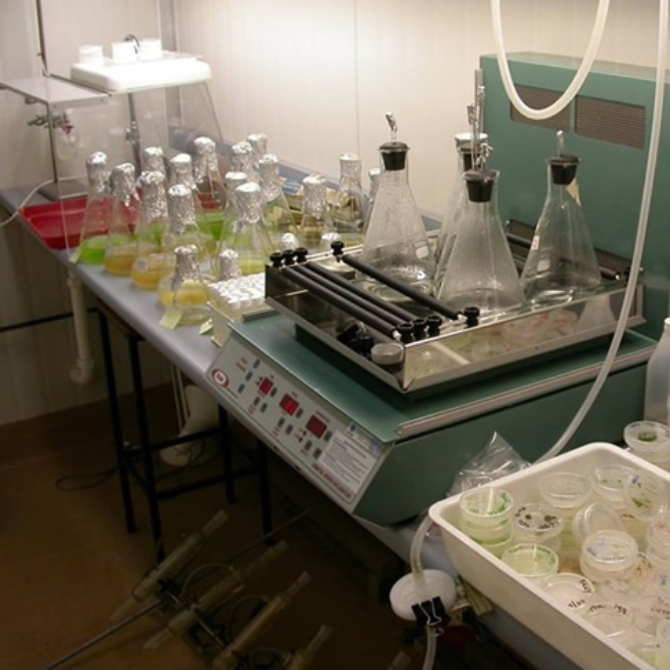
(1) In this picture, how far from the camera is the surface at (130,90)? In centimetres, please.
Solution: 285.5 cm
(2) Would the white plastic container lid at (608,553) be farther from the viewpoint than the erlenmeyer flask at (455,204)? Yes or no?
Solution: no
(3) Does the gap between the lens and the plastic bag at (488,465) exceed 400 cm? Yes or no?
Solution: no
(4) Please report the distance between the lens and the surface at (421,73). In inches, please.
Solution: 99.6 in
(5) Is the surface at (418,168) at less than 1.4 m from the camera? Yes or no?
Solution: no
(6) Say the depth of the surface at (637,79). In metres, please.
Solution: 1.906 m
